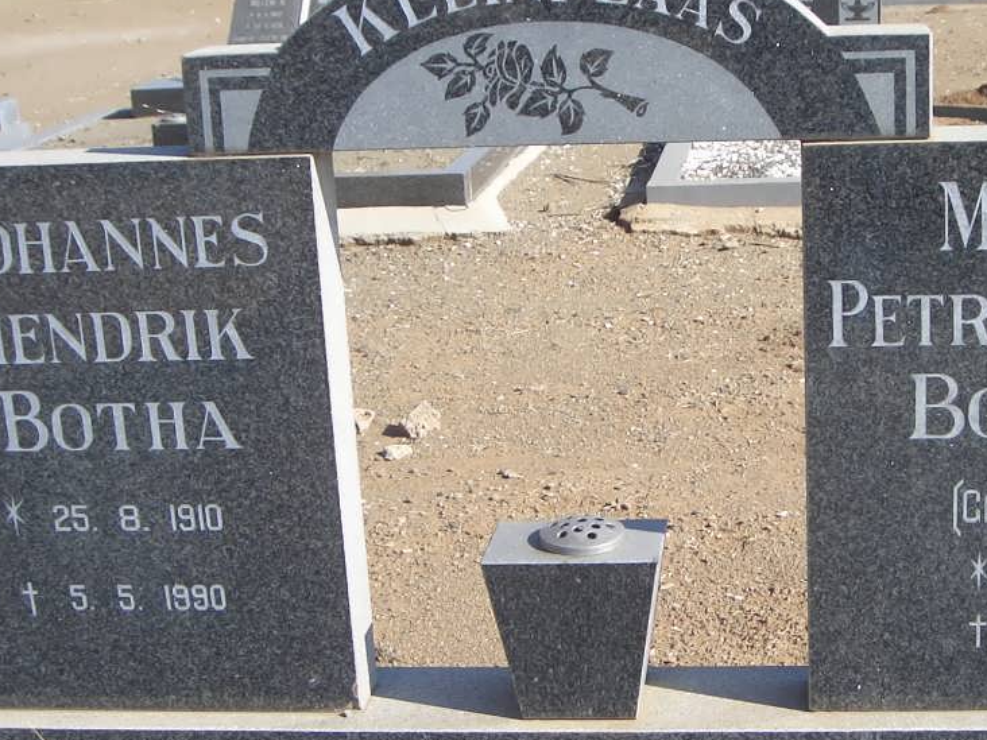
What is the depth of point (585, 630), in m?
2.17
